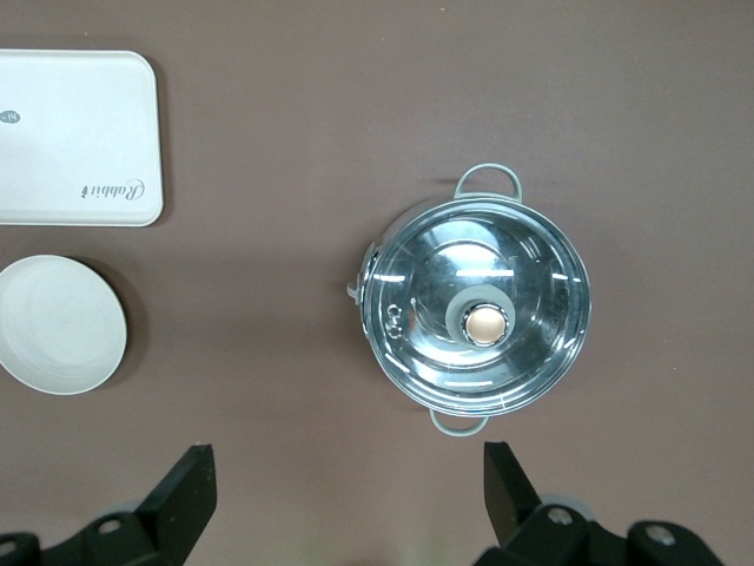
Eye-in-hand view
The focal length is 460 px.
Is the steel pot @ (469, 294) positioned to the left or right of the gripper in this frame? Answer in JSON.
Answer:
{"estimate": "right"}
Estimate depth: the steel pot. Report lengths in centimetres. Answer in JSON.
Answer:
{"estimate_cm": 45.7}
